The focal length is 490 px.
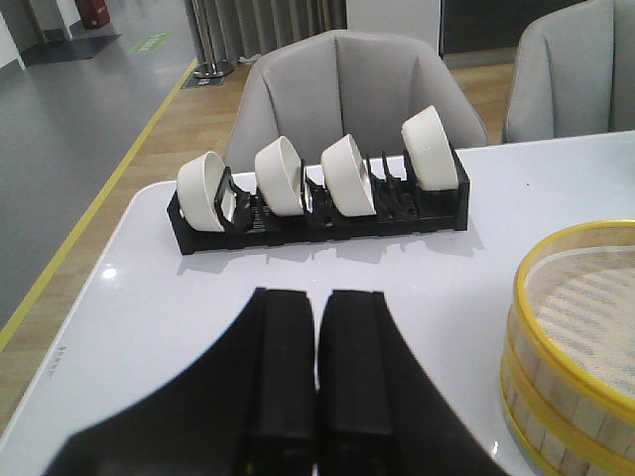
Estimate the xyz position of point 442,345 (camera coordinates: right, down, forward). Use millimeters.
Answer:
(130, 136, 513)

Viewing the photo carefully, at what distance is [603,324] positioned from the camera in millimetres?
395

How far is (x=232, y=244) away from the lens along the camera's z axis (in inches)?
26.73

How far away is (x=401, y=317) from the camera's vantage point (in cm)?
55.1

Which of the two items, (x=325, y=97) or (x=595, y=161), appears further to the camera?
(x=325, y=97)

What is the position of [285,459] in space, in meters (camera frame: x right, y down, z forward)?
(-0.005, 0.034, 0.069)

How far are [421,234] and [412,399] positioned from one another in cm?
60.3

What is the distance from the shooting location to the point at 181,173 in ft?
2.171

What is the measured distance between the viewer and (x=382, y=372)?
8.4 centimetres

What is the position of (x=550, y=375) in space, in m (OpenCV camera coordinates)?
(0.164, 0.113, 0.347)

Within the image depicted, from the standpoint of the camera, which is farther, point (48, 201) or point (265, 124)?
point (48, 201)

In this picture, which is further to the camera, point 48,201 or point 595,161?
point 48,201

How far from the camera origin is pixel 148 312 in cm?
60.1

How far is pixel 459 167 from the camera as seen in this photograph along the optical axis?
650mm

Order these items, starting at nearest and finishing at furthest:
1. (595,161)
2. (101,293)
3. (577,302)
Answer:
(577,302) → (101,293) → (595,161)

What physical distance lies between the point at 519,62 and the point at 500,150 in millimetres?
225

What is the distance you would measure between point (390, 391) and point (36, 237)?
246.7 centimetres

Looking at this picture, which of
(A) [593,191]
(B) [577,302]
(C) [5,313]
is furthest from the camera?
(C) [5,313]

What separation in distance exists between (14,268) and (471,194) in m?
1.978

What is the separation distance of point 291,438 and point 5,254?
2445 millimetres

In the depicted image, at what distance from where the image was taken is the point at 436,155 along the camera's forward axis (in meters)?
0.609

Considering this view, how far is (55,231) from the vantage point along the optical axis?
221.6 cm

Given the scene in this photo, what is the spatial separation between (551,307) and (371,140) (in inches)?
23.89
